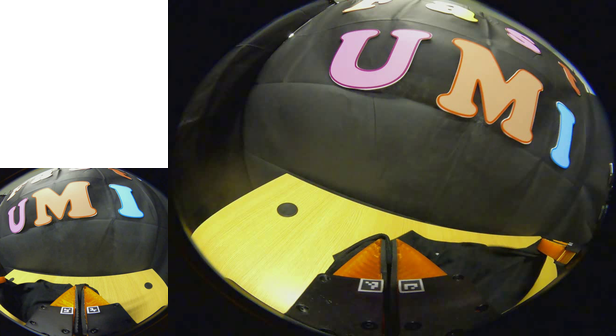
**Question:** If you measured from the camera, would pixel (60, 219) or pixel (45, 259) be closer?
**Answer:** pixel (60, 219)

**Question:** Work out how far pixel (29, 227) is from the camera's viewpoint. Use meters. Round it.
**Answer:** ~0.38 m

**Question:** How far is pixel (126, 303) from where the picture was taken in meters? Round it.
**Answer:** ~0.19 m

**Question:** For this image, is pixel (84, 218) less than 0.78 m away from the camera? Return a boolean.
**Answer:** true

**Question:** From this vantage point, how far off is pixel (64, 256) in meters? Round it.
**Answer:** ~0.43 m

